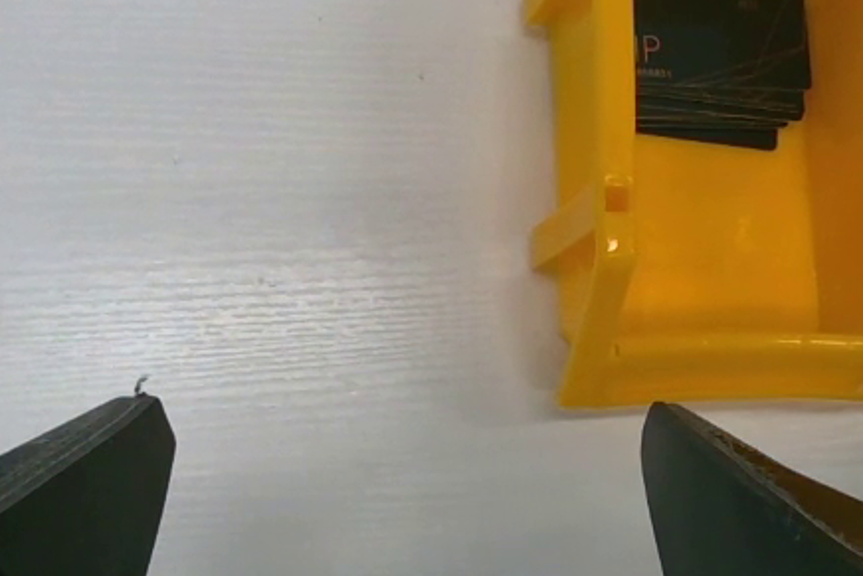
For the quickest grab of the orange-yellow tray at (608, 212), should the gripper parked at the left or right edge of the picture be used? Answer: right
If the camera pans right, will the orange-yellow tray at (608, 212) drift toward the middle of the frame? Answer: yes
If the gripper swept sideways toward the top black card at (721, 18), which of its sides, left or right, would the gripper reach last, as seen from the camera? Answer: right
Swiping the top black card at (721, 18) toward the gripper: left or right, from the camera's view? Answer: left
